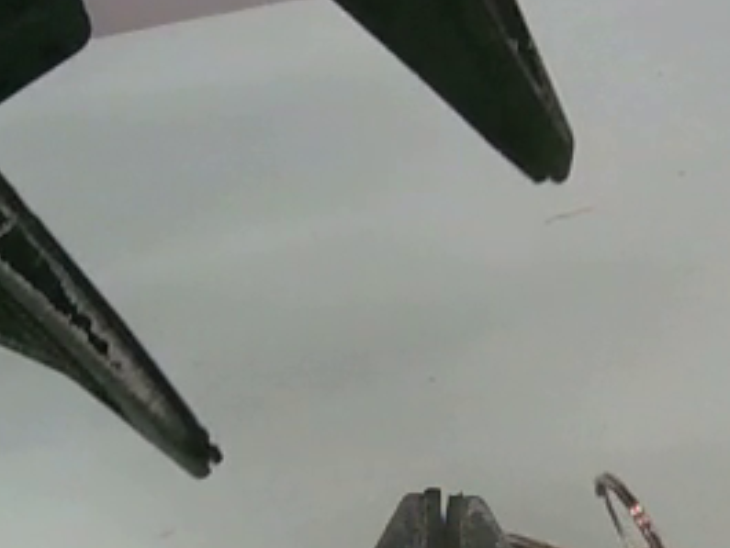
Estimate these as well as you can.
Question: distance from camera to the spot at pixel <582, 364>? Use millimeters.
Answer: 446 mm

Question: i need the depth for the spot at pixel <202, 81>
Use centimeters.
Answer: 61.4 cm

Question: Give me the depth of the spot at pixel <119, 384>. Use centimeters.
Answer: 15.2 cm

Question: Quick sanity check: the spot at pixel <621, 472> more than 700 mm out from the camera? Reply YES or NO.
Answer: NO

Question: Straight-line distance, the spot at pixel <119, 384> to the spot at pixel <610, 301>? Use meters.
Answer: 0.351 m

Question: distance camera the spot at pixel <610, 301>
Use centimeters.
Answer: 47.3 cm

